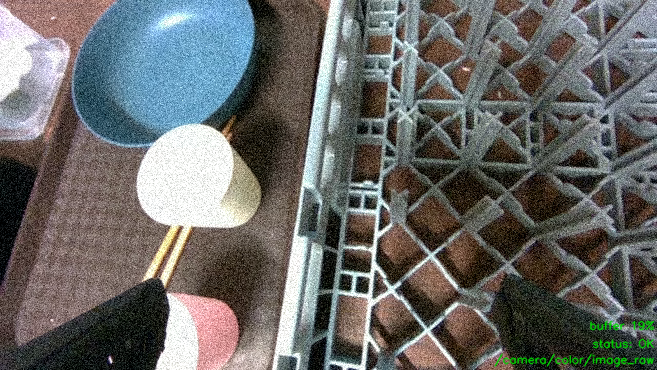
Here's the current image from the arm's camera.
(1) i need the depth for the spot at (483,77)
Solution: About 23.8 centimetres
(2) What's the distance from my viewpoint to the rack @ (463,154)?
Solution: About 26.2 centimetres
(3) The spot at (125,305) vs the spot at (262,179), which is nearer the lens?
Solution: The spot at (125,305)
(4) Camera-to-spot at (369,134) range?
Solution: About 29.6 centimetres
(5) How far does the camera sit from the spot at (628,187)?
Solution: About 24.5 centimetres
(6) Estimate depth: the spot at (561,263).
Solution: About 25.1 centimetres
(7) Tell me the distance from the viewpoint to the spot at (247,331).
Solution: About 28.2 centimetres
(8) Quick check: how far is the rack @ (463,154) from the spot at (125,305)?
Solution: About 24.7 centimetres
